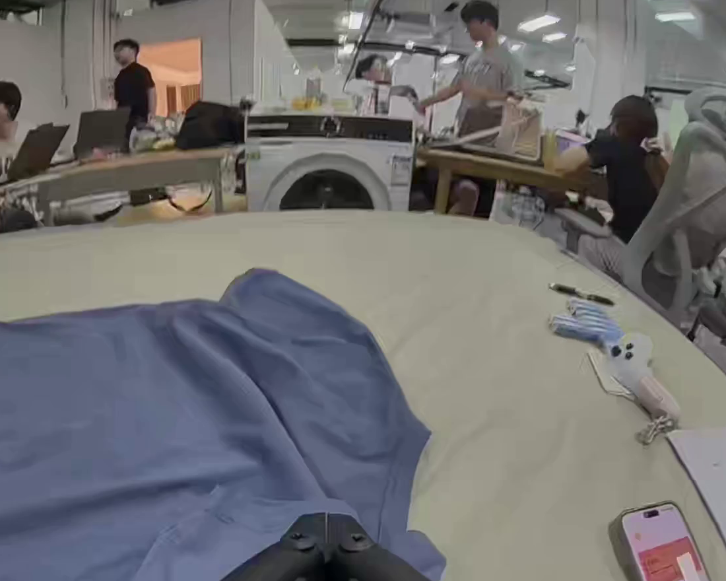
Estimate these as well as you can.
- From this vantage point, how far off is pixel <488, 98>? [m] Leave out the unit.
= 1.962
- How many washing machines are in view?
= one
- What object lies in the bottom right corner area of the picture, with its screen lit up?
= a phone
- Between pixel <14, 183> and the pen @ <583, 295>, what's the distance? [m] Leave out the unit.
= 1.641
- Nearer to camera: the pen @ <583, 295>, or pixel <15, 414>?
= pixel <15, 414>
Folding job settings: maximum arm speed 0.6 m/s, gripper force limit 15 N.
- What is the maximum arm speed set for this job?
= 0.6 m/s
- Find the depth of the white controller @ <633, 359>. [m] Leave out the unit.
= 0.376
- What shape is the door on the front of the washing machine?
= round
